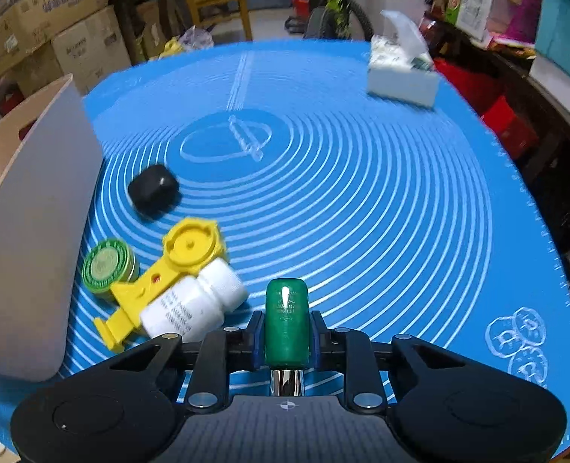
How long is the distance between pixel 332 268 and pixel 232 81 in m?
0.313

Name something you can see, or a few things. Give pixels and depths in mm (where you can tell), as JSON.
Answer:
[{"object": "green round tin", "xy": [107, 267], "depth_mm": 178}, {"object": "white pill bottle", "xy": [195, 302], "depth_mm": 144}, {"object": "blue mat", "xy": [364, 216], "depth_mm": 215}, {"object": "tissue box", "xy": [401, 79], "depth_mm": 288}, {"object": "bin wall", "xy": [37, 223]}]

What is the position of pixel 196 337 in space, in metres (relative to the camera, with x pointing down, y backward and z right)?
(0.057, -0.140, -0.049)

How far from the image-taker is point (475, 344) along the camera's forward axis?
0.151 m

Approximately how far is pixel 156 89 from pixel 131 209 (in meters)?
0.260

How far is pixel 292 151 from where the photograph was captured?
0.260 meters

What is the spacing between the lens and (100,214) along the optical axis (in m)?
0.234

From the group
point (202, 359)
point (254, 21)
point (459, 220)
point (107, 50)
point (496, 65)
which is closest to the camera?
point (202, 359)

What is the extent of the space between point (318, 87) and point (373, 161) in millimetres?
155

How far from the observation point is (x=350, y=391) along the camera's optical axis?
5.9cm

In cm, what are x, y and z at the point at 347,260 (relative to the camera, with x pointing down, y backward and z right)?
(2.0, -19.4, 4.4)

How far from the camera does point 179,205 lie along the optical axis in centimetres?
23.1

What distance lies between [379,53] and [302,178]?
221mm

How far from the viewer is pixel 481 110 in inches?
30.14

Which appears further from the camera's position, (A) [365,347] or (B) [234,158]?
(B) [234,158]

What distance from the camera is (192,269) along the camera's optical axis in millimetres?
168

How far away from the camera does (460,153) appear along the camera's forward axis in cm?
25.9

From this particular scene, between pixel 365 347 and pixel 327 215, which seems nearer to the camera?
pixel 365 347
